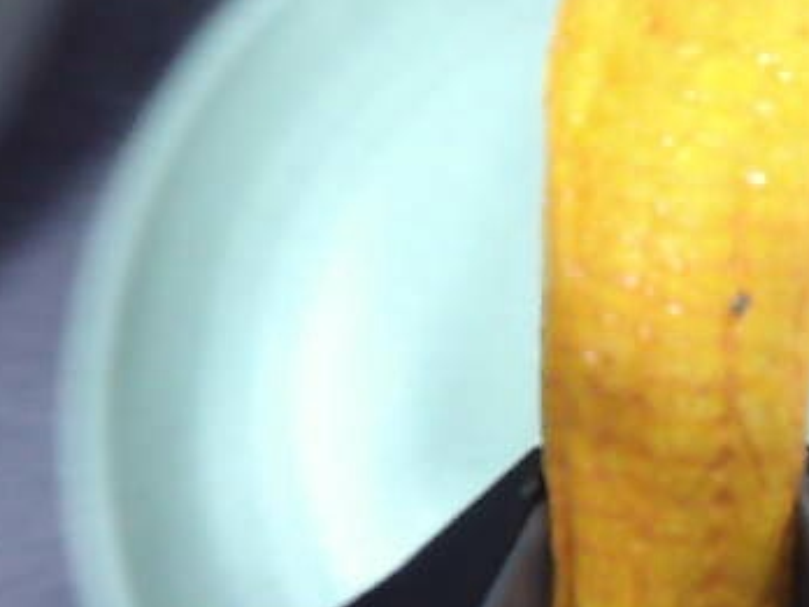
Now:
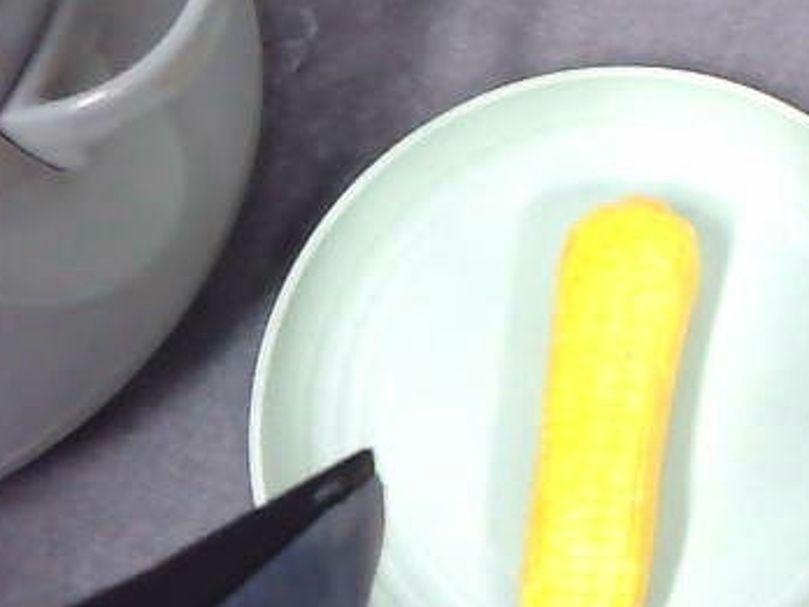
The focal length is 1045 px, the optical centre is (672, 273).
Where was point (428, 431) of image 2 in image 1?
[398, 399]
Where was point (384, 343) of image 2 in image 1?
[325, 250]
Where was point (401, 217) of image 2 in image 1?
[355, 38]
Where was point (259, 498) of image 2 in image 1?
[110, 525]
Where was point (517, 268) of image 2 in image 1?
[549, 139]
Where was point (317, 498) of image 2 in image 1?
on the gripper
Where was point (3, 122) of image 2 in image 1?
out of view
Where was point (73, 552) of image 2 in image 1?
out of view
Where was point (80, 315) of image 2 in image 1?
out of view
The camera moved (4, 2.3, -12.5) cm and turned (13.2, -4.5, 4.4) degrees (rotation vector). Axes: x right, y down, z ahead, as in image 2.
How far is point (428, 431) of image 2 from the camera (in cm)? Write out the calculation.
Same point in image 1: (398, 399)
Lens distortion: small
Without the rotation = (398, 399) rotated by (-13.2, 4.5, -4.4) degrees = (491, 669)
Parallax in y = 669 - 431 = 238 px
Pixels from centre = 669 - 273 = 396 px
Depth = (focal length × move down - pixels from centre × move ahead) / parallax = (1045 × 2.3 - 396 × (-12.5)) / 238 = (2403.5 - (-4950)) / 238 = 7353.5 / 238 = 30.9 cm
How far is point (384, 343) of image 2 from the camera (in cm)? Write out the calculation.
Same point in image 1: (325, 250)
Lens distortion: small
Without the rotation = (325, 250) rotated by (-13.2, 4.5, -4.4) degrees = (416, 516)
Parallax in y = 516 - 343 = 173 px
Pixels from centre = 516 - 273 = 243 px
Depth = (focal length × move down - pixels from centre × move ahead) / parallax = (1045 × 2.3 - 243 × (-12.5)) / 173 = (2403.5 - (-3037.5)) / 173 = 5441 / 173 = 31.5 cm
